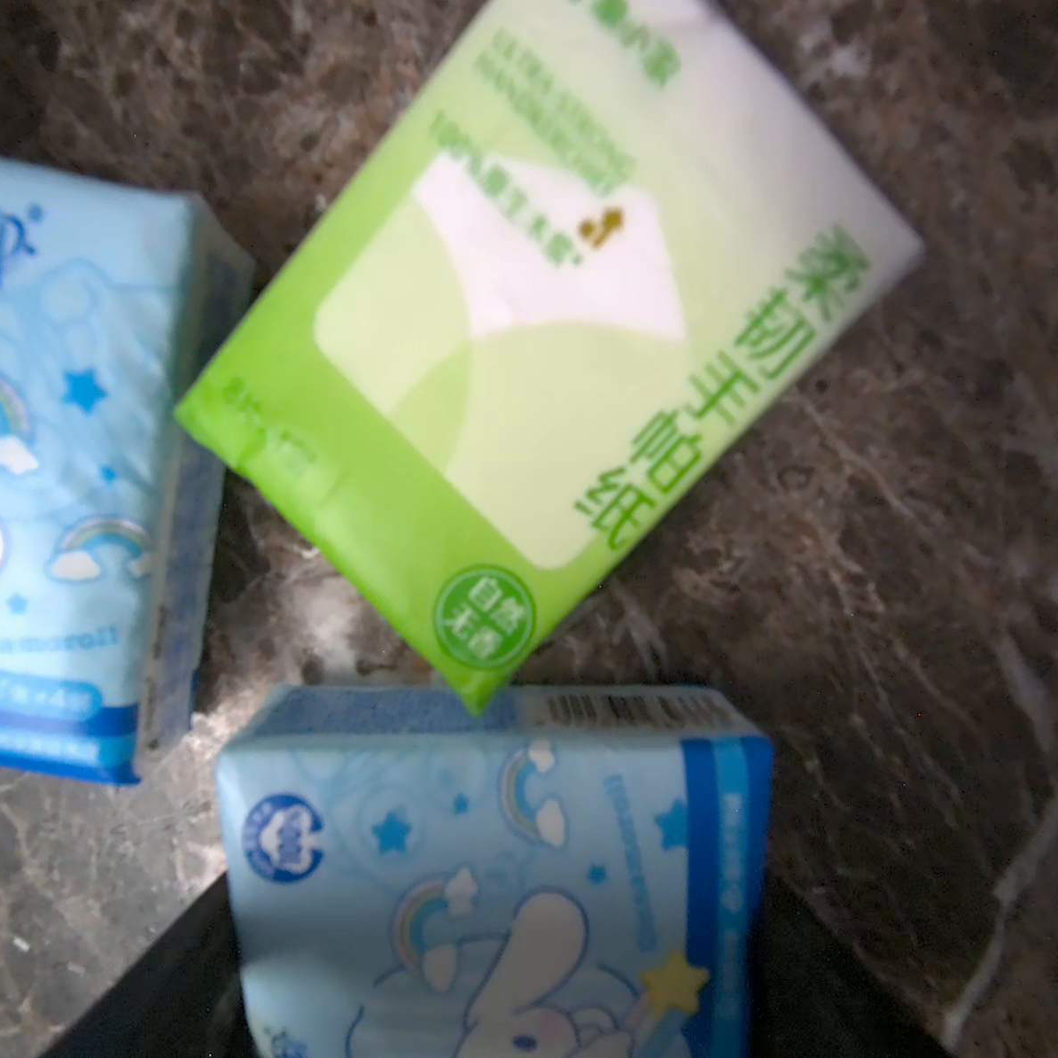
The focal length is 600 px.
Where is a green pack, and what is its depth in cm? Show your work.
Location: (607, 237)
Edges: (378, 149), (706, 468)
Size in the image = √((706 − 378)² + (468 − 149)²) = 458 px
True size ≈ 5.0 cm
Depth = focal length × true size ÷ size in the image = 600 × 5.0 ÷ 458 = 6.6 cm
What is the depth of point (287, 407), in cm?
7.0
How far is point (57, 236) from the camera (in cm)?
7.0
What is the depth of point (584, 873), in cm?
7.5
